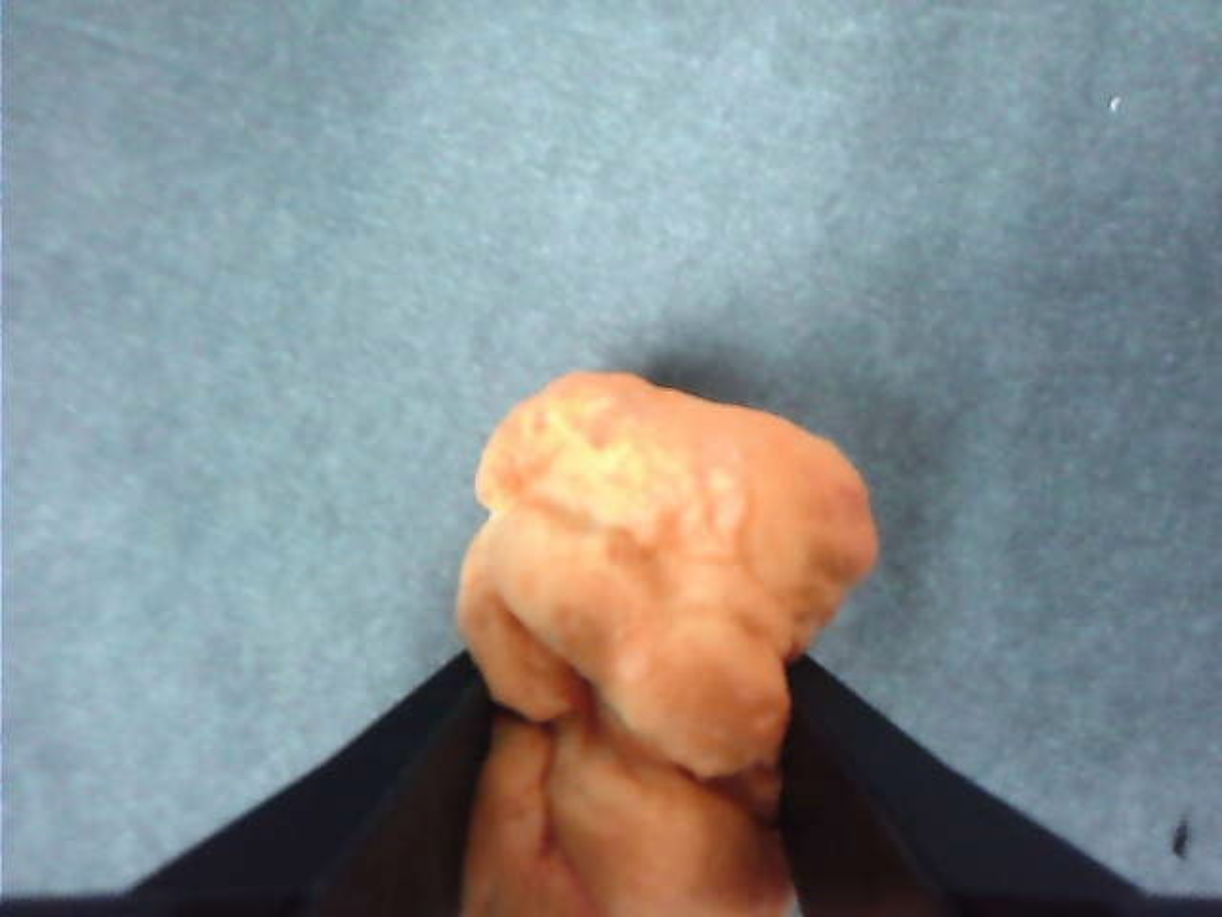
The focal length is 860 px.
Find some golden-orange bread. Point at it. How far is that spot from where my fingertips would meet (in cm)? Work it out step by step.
Where the fingertips would meet: pixel (632, 662), depth ≈ 12.3 cm
Golden-orange bread: pixel (673, 539), depth ≈ 10.2 cm
Forward = object depth - fingertip depth = 10.2 - 12.3 = -2.1 cm
Right of the fingertips ≈ 0.5 cm
Down from the fingertips ≈ -2.0 cm
Straight-line distance = √(forward² + right² + down²) = √((-2.1)² + 0.5² + (-2.0)²) = 2.9 cm
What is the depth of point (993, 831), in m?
0.07
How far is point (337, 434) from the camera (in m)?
0.15
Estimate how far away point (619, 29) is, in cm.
15.3
